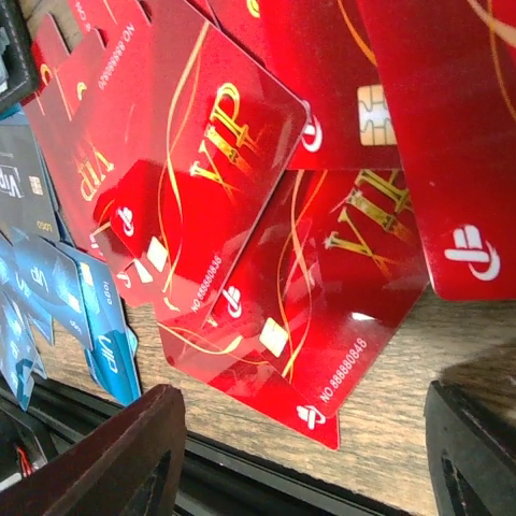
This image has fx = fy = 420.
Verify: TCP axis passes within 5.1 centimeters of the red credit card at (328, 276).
yes
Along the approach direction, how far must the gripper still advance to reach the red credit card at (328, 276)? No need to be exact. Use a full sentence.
Depth-wise, along the approach, the red credit card at (328, 276) lies in front of the fingers by 2 centimeters.
